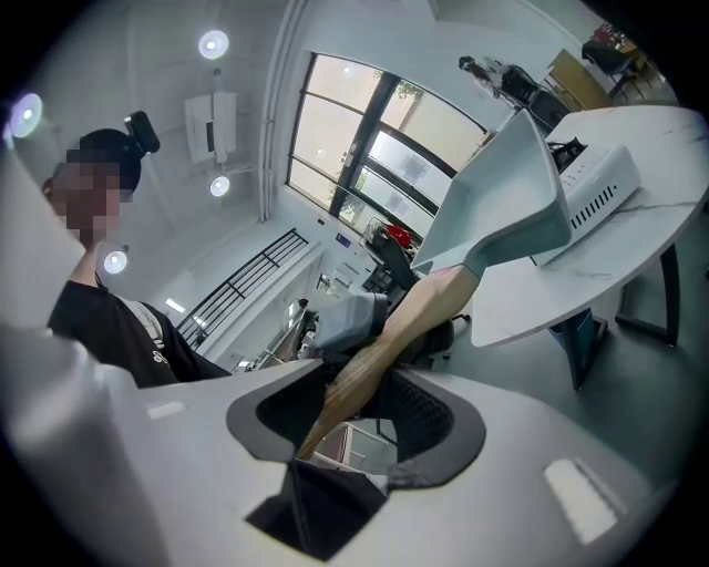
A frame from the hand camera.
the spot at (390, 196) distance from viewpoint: 342 cm.
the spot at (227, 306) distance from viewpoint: 364 cm.
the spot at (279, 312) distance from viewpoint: 539 cm.
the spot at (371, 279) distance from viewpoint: 480 cm.
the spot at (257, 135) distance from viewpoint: 304 cm.
